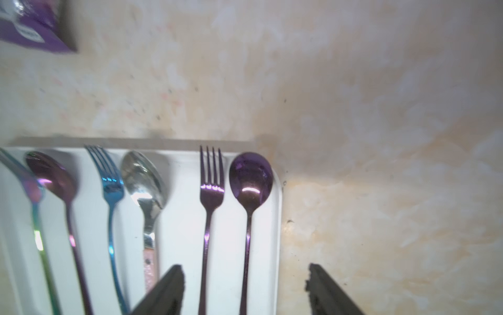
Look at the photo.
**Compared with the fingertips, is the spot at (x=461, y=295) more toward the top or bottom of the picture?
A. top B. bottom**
B

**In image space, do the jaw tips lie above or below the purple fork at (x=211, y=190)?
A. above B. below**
B

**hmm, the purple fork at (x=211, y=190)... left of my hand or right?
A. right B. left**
B

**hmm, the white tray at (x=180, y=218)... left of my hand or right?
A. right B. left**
B

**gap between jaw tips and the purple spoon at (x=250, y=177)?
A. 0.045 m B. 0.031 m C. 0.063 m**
C

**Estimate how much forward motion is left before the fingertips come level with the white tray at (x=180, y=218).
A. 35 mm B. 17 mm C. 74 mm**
C

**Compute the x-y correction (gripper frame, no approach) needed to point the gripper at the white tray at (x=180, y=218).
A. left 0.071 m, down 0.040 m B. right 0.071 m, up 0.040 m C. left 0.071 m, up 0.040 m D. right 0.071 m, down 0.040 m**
A

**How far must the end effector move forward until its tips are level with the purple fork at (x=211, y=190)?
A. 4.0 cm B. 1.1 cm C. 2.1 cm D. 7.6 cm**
D

